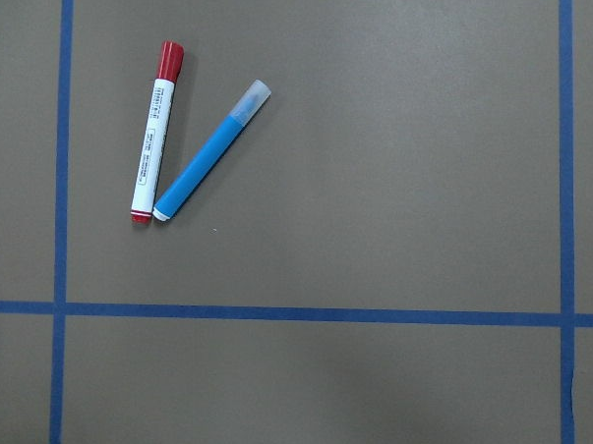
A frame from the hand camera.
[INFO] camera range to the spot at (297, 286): 354 millimetres
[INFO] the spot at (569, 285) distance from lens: 336 millimetres
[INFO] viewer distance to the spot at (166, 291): 363 millimetres
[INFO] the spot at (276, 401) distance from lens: 352 millimetres
